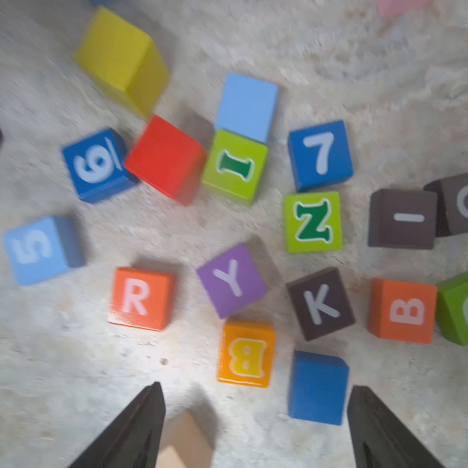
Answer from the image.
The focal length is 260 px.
> If I put my fingers on the left side of the plain red cube located at <166, 160>, from the camera's view, are they between the plain red cube located at <166, 160> and the block located at <41, 246>?
Yes
> Which way would you flick the plain red cube located at <166, 160>, right or left from the camera's view, to widen its gap to the block located at <41, 246>?
Right
